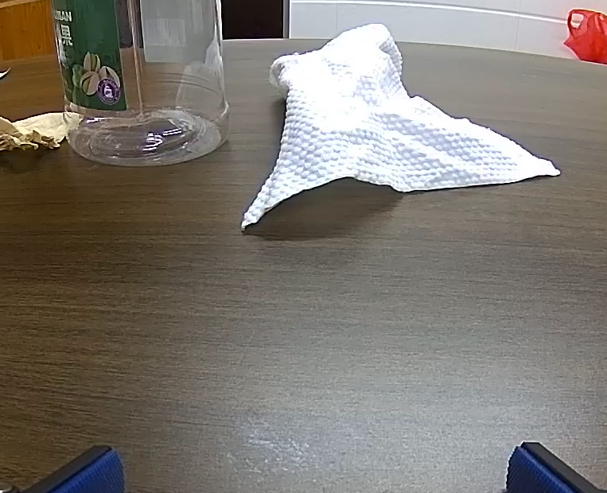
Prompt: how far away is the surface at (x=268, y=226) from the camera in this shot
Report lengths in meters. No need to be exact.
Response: 0.26

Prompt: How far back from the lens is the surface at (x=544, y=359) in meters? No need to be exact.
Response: 0.19

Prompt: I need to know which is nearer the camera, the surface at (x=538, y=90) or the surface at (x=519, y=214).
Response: surface at (x=519, y=214)

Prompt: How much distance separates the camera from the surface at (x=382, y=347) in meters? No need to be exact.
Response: 0.19

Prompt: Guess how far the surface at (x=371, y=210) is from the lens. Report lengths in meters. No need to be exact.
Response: 0.27

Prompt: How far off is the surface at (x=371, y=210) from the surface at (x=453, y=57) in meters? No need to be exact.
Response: 0.32

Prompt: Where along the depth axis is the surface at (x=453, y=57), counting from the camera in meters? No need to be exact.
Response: 0.53

